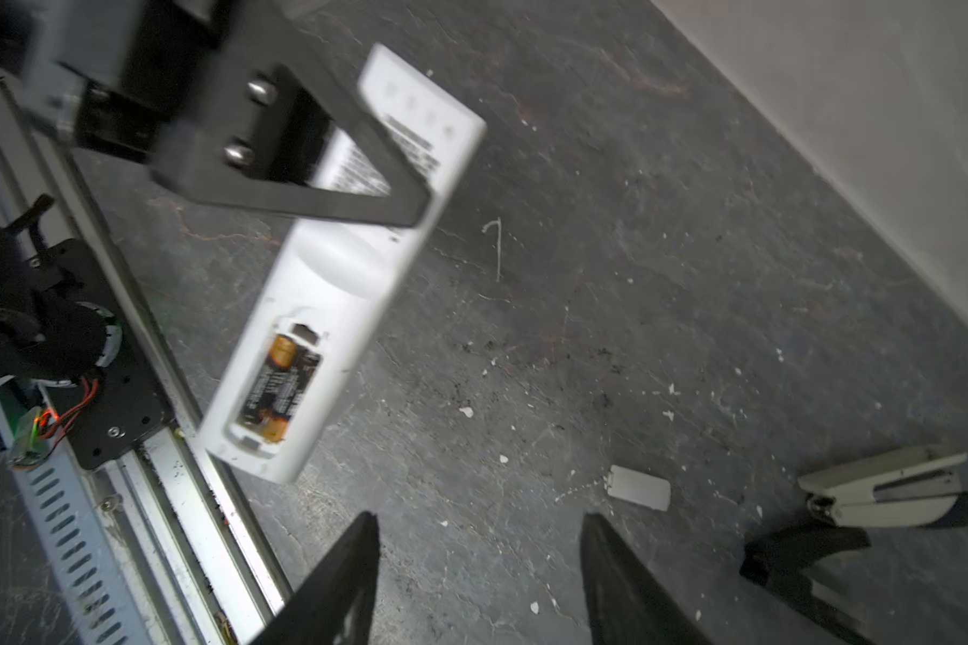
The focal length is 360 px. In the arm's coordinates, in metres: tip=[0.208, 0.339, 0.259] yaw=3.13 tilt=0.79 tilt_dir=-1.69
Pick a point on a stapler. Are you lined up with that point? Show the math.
Stapler: pixel (883, 491)
Going straight down, the gripper lands at: (450, 473)
Gap right in the image ~ 0.387 m
Gap up in the image ~ -0.017 m
Image right, in the arm's axes = (cos(yaw), sin(yaw)) = (cos(3.13), sin(3.13)) = (-1.000, 0.012)
Image up, in the arm's axes = (-sin(yaw), cos(yaw)) = (-0.012, -1.000)
Move = gap right * image right + gap up * image up = 0.387 * (-1.000, 0.012) + (-0.017) * (-0.012, -1.000) = (-0.387, 0.022) m
Target = tip + move = (0.208, 0.339) + (-0.387, 0.022) = (-0.179, 0.361) m
Distance to move = sqrt((-0.387)**2 + 0.022**2) = 0.388 m
Lined up (within 0.02 m)? 0.388 >= 0.02, so no
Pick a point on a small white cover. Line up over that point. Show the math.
Small white cover: pixel (639, 488)
Going straight down, the gripper lands at: (450, 473)
Gap right in the image ~ 0.172 m
Gap up in the image ~ -0.013 m
Image right, in the arm's axes = (cos(yaw), sin(yaw)) = (cos(3.13), sin(3.13)) = (-1.000, 0.012)
Image up, in the arm's axes = (-sin(yaw), cos(yaw)) = (-0.012, -1.000)
Move = gap right * image right + gap up * image up = 0.172 * (-1.000, 0.012) + (-0.013) * (-0.012, -1.000) = (-0.172, 0.015) m
Target = tip + move = (0.208, 0.339) + (-0.172, 0.015) = (0.036, 0.354) m
Distance to move = sqrt((-0.172)**2 + 0.015**2) = 0.173 m
Lined up before the move (within 0.02 m)? 0.173 >= 0.02, so no
